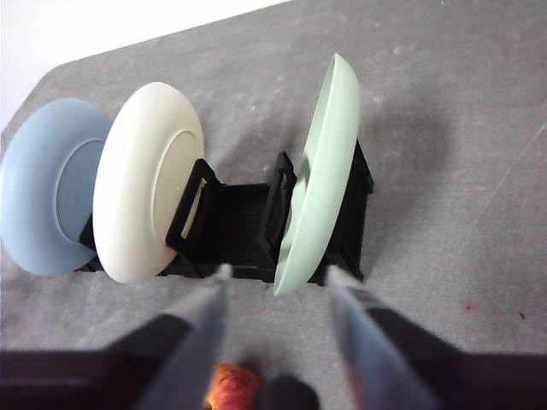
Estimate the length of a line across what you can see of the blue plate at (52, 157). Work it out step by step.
Real size ≈ 17.6 cm
Edge pixels: (40, 274), (62, 99)
Size in pixels = sqrt((62 - 40)^2 + (274 - 99)^2) = 176 px
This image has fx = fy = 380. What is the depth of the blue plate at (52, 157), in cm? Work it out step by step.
Distance = focal length * real size / size in pixels = 380 * 17.6 / 176 = 38.0 cm
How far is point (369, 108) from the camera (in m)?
0.467
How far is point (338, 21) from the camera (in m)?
0.586
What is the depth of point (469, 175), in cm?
37.0
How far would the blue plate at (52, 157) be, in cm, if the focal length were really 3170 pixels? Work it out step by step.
Distance = focal length * real size / size in pixels = 3170 * 17.6 / 176 = 317.0 cm
